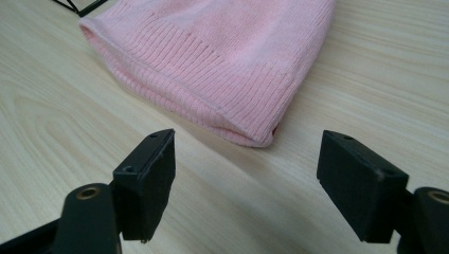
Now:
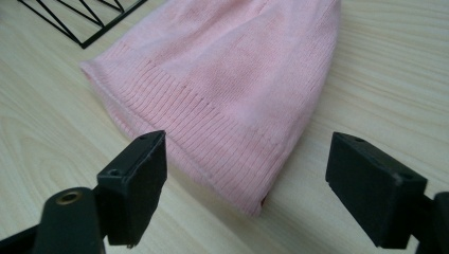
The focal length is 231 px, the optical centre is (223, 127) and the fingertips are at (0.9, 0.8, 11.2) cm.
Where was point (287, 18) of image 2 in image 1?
out of view
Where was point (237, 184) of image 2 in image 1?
[247, 113]
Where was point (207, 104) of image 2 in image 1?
[212, 51]
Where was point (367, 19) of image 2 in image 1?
out of view
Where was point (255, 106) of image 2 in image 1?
[262, 47]
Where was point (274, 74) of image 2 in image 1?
[279, 19]
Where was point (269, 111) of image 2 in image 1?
[277, 46]
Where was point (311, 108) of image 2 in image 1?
[319, 43]
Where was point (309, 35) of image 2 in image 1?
out of view
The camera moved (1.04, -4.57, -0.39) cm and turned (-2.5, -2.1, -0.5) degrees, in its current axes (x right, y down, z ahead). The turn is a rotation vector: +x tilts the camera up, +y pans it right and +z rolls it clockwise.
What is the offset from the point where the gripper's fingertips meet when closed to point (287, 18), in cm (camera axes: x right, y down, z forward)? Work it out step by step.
In image 1: out of view, so can't triangulate
Depth by eye ≈ 18.1 cm
Right of the camera = (x − centre x) × depth ÷ focal length = (287 − 223) × 18.1 ÷ 231 = 5.0 cm
Down from the camera = (y − centre y) × depth ÷ focal length = (18 − 127) × 18.1 ÷ 231 = -8.5 cm
From the fingertips = (right, down, depth) − fingertips = (5.0, -8.5, 18.1) − (0.9, 0.8, 11.2) = (4.1, -9.3, 6.9) cm
Between the fingers? no
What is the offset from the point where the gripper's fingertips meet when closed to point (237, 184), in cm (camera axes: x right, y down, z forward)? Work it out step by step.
In image 1: (247, 113)
Lens distortion: small
With the camera's turn undone = (247, 113) rotated by (2.5, 2.1, 0.5) degrees = (256, 103)
Disparity in y = 103 − 184 = -81 px
Pixels from centre = 103 − 127 = -24 px
Depth = (focal length × move down − pixels from centre × move ahead) ÷ disparity = (231 × (-4.57) − (-24) × (-0.39)) ÷ (-81) = (-1055.67 − 9.36) ÷ (-81) = -1065.03 ÷ (-81) = 13.1 cm
Right of the camera = (x − centre x) × depth ÷ focal length = (237 − 223) × 13.1 ÷ 231 = 0.8 cm
Down from the camera = (y − centre y) × depth ÷ focal length = (184 − 127) × 13.1 ÷ 231 = 3.2 cm
From the fingertips = (right, down, depth) − fingertips = (0.8, 3.2, 13.1) − (0.9, 0.8, 11.2) = (-0.1, 2.4, 1.9) cm
Between the fingers? no
